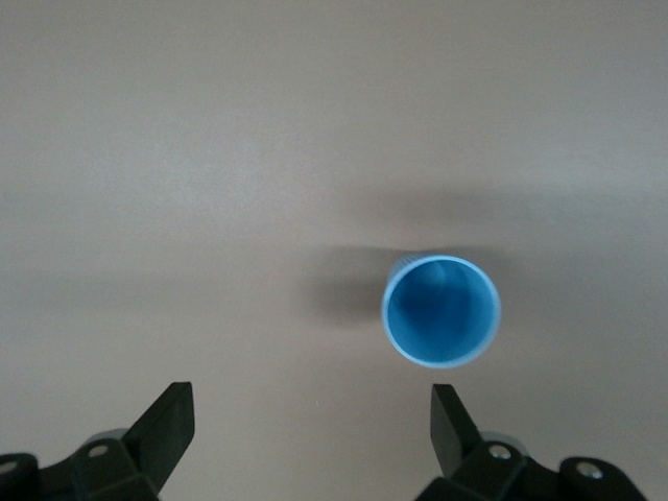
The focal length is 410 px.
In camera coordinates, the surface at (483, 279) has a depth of 29.5 cm.
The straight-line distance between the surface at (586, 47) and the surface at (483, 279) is 22.8 cm.
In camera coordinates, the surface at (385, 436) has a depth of 40.7 cm.
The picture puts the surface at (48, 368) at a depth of 40.6 cm.
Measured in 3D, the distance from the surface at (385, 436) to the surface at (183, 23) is 43.2 cm.
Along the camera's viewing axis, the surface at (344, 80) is 35.4 cm out.
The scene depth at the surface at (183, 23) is 35.1 cm.
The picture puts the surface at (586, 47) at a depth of 34.3 cm.
